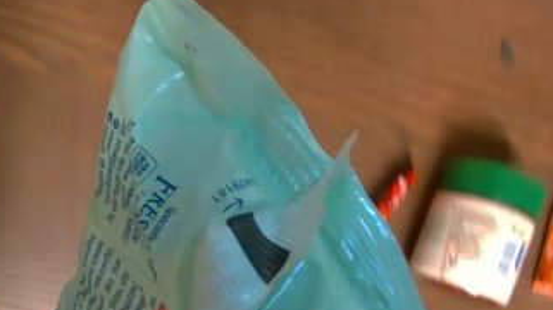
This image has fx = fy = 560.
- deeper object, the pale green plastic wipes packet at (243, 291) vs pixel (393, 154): Pixel (393, 154)
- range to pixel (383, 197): 16.0 in
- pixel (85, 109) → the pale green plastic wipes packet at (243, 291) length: 13.0 in
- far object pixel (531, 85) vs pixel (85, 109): Pixel (531, 85)
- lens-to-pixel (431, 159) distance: 16.6 in
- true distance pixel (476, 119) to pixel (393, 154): 2.7 in
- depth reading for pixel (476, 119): 16.9 in
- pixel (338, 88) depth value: 16.1 in
